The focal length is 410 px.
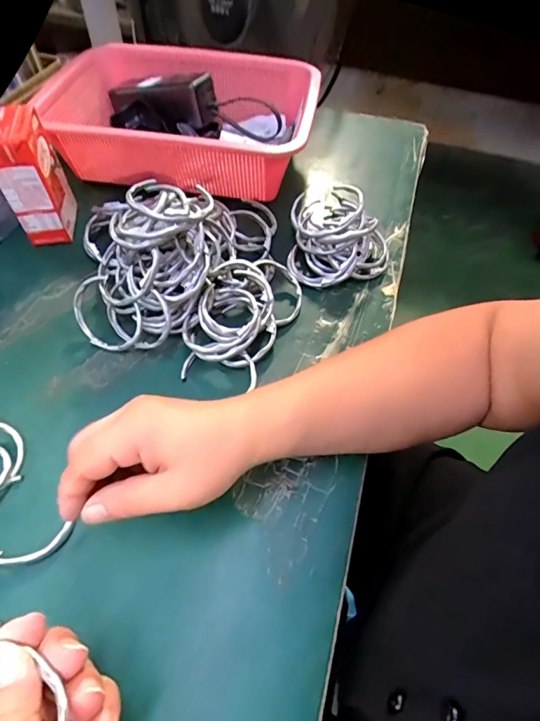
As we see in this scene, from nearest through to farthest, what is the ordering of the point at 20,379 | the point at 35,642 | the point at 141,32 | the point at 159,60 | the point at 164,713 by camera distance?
the point at 35,642 → the point at 164,713 → the point at 20,379 → the point at 159,60 → the point at 141,32

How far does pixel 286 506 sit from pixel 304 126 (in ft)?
1.211

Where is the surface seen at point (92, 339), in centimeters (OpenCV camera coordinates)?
(-15.4, -1.8, 35.9)

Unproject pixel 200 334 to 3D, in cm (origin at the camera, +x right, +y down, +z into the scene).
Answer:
(-6.1, -2.3, 36.1)

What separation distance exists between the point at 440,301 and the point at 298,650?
1448 mm

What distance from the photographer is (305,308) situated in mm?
387

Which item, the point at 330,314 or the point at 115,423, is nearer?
the point at 115,423

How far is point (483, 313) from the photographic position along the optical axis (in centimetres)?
30.5

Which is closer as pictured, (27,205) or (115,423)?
(115,423)

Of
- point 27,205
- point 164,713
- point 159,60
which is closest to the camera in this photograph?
point 164,713

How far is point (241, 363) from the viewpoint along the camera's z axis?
34.3 cm

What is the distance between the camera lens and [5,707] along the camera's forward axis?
161 mm

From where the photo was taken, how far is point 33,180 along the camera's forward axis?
37.5cm

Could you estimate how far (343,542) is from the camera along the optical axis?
273 mm

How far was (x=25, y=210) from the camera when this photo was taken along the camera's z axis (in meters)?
0.398

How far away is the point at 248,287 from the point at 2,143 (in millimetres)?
237

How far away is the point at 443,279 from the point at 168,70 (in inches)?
45.90

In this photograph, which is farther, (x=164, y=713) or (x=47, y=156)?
(x=47, y=156)

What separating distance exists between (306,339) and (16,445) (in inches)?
9.56

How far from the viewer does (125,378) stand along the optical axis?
339 mm

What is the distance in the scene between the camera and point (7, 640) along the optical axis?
17.6 centimetres

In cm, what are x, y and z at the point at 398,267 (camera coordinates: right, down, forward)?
(13.3, -9.6, 42.8)

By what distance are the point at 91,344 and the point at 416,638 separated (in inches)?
12.38
